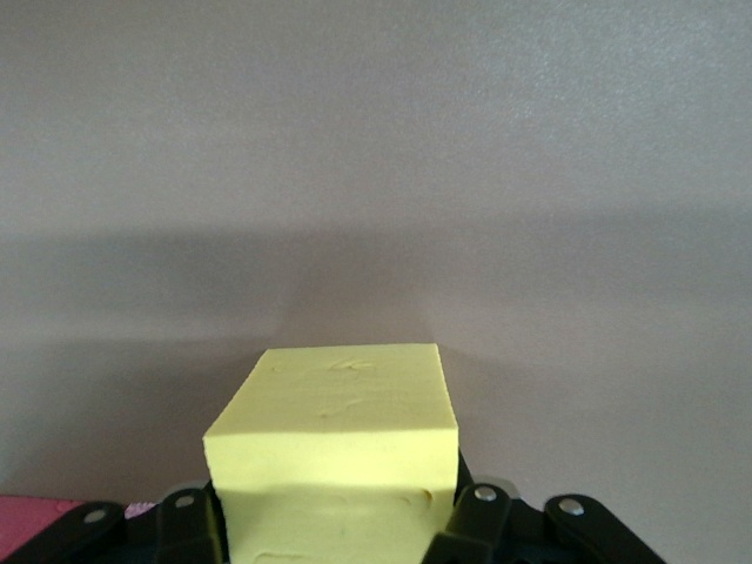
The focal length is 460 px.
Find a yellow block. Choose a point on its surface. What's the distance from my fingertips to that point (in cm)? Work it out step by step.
Where the fingertips would meet: pixel (349, 449), depth ≈ 16.4 cm
Yellow block: pixel (333, 447), depth ≈ 10.4 cm
Ahead = object depth − fingertip depth = 10.4 − 16.4 = -6.0 cm
Right of the fingertips ≈ 0.0 cm
Down from the fingertips ≈ -2.2 cm
Straight-line distance = √(ahead² + right² + down²) = √((-6.0)² + 0.0² + (-2.2)²) = 6.4 cm
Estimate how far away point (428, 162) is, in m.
0.149
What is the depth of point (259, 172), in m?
0.152
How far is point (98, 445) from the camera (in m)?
0.182
